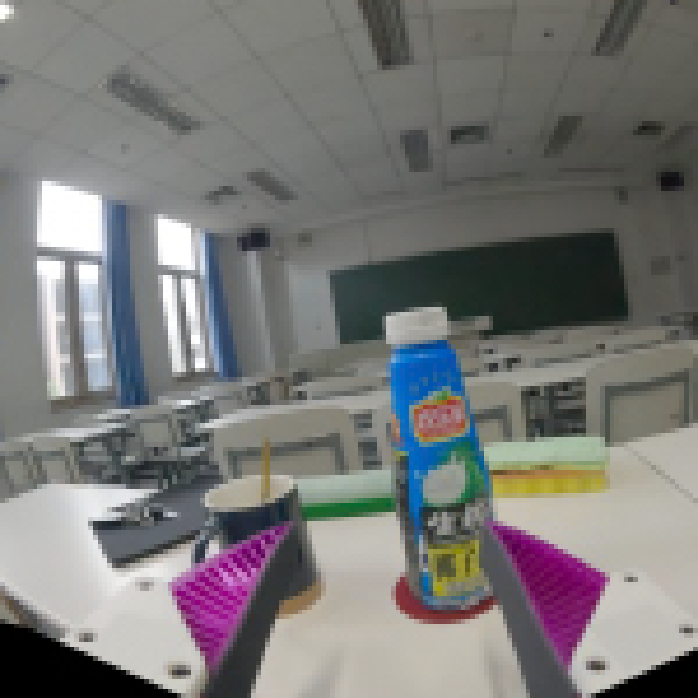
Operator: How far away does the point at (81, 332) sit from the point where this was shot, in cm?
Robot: 368.3 centimetres
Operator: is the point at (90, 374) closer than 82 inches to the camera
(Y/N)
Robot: N
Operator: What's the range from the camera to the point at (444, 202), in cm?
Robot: 570.5 centimetres
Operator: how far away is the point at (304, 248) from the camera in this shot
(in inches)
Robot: 246.9 inches
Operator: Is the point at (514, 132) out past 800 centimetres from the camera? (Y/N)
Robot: N
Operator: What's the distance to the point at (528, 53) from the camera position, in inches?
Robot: 86.7 inches
